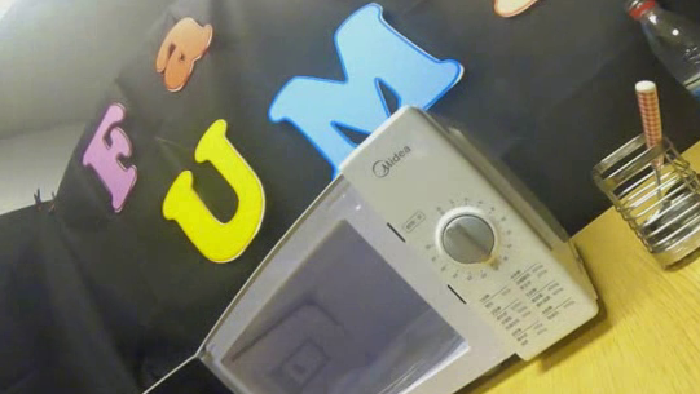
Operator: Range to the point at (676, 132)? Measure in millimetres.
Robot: 493 millimetres.
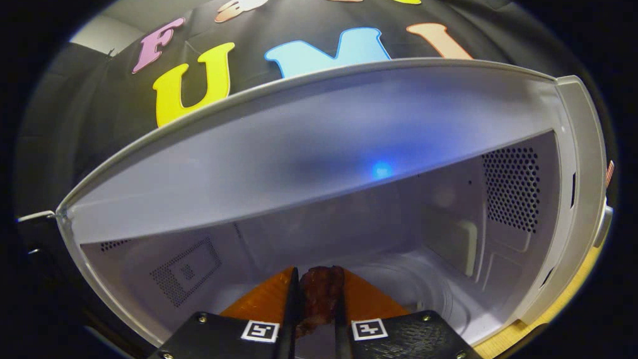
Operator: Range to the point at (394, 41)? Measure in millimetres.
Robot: 427 millimetres.
